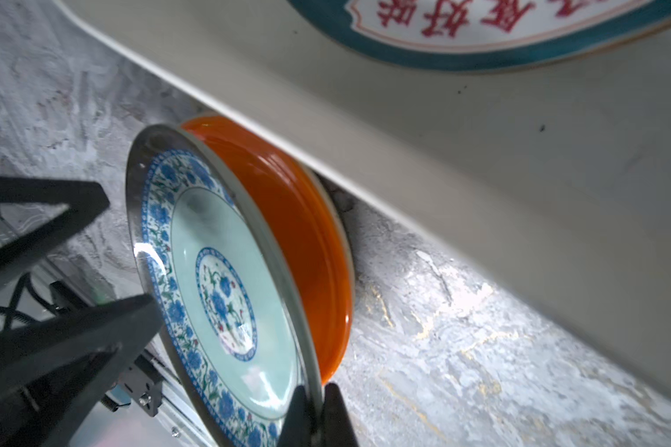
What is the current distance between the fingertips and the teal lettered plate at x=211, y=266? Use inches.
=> about 3.2 in
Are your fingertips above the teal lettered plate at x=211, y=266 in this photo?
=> no
